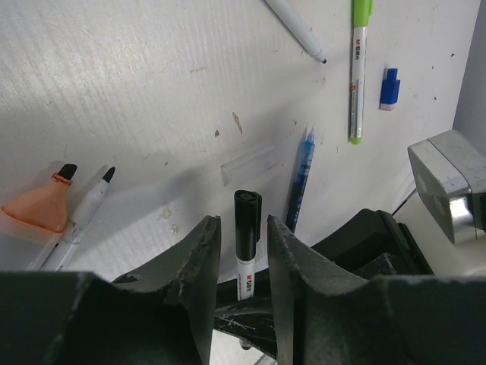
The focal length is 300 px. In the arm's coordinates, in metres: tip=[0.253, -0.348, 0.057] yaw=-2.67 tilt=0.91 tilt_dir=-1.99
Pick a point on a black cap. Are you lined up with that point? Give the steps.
Black cap: pixel (247, 201)
Spot straight below the gripper: (243, 221)
Offset right in the image ≈ -0.004 m
Offset up in the image ≈ 0.014 m
Image right, in the arm's axes = (cos(yaw), sin(yaw)) = (cos(-2.67), sin(-2.67)) = (-0.891, -0.454)
Image up, in the arm's axes = (-sin(yaw), cos(yaw)) = (0.454, -0.891)
Move = offset right * image right + offset up * image up = -0.004 * (-0.891, -0.454) + 0.014 * (0.454, -0.891) = (0.010, -0.011) m
Goal = tip + move = (0.253, -0.348) + (0.010, -0.011) = (0.263, -0.359) m
Distance to move = sqrt(0.010^2 + (-0.011)^2) = 0.015 m
Lined up (within 0.02 m)? 0.015 < 0.02, so yes
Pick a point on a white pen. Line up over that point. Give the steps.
White pen: pixel (78, 222)
Spot straight below the gripper: (243, 221)
Offset right in the image ≈ -0.065 m
Offset up in the image ≈ 0.011 m
Image right, in the arm's axes = (cos(yaw), sin(yaw)) = (cos(-2.67), sin(-2.67)) = (-0.891, -0.454)
Image up, in the arm's axes = (-sin(yaw), cos(yaw)) = (0.454, -0.891)
Move = offset right * image right + offset up * image up = -0.065 * (-0.891, -0.454) + 0.011 * (0.454, -0.891) = (0.063, 0.020) m
Goal = tip + move = (0.253, -0.348) + (0.063, 0.020) = (0.316, -0.328) m
Distance to move = sqrt(0.063^2 + 0.020^2) = 0.066 m
Lined up before the move (within 0.02 m)? 0.066 >= 0.02, so no
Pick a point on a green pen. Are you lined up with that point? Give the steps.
Green pen: pixel (358, 53)
Spot straight below the gripper: (243, 221)
Offset right in the image ≈ 0.153 m
Offset up in the image ≈ 0.086 m
Image right, in the arm's axes = (cos(yaw), sin(yaw)) = (cos(-2.67), sin(-2.67)) = (-0.891, -0.454)
Image up, in the arm's axes = (-sin(yaw), cos(yaw)) = (0.454, -0.891)
Move = offset right * image right + offset up * image up = 0.153 * (-0.891, -0.454) + 0.086 * (0.454, -0.891) = (-0.097, -0.146) m
Goal = tip + move = (0.253, -0.348) + (-0.097, -0.146) = (0.156, -0.494) m
Distance to move = sqrt((-0.097)^2 + (-0.146)^2) = 0.175 m
Lined up (within 0.02 m)? 0.175 >= 0.02, so no
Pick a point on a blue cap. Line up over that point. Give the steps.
Blue cap: pixel (390, 85)
Spot straight below the gripper: (243, 221)
Offset right in the image ≈ 0.224 m
Offset up in the image ≈ 0.061 m
Image right, in the arm's axes = (cos(yaw), sin(yaw)) = (cos(-2.67), sin(-2.67)) = (-0.891, -0.454)
Image up, in the arm's axes = (-sin(yaw), cos(yaw)) = (0.454, -0.891)
Move = offset right * image right + offset up * image up = 0.224 * (-0.891, -0.454) + 0.061 * (0.454, -0.891) = (-0.172, -0.156) m
Goal = tip + move = (0.253, -0.348) + (-0.172, -0.156) = (0.081, -0.504) m
Distance to move = sqrt((-0.172)^2 + (-0.156)^2) = 0.232 m
Lined up before the move (within 0.02 m)? 0.232 >= 0.02, so no
